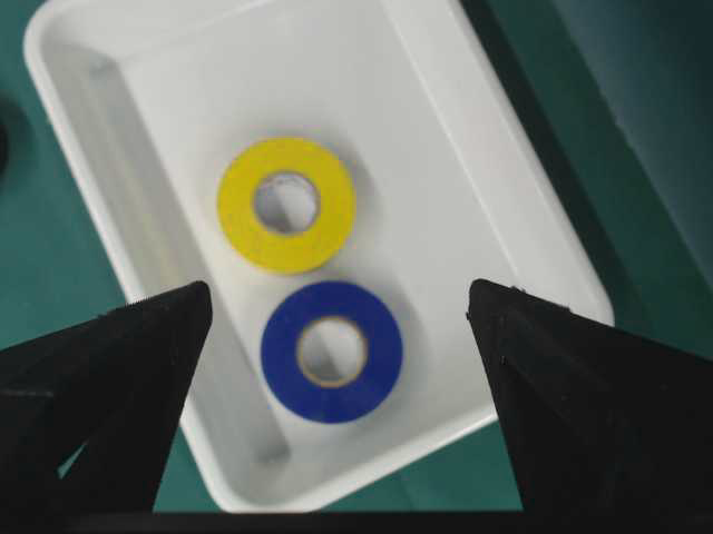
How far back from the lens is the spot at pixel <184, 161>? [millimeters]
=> 401 mm
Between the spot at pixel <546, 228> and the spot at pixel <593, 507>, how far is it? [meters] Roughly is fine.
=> 0.28 m
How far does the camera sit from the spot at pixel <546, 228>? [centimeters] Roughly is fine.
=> 38 cm
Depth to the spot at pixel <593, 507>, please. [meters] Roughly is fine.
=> 0.11 m
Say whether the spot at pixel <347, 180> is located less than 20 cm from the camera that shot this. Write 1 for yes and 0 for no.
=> 0
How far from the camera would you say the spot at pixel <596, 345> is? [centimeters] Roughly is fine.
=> 11 cm
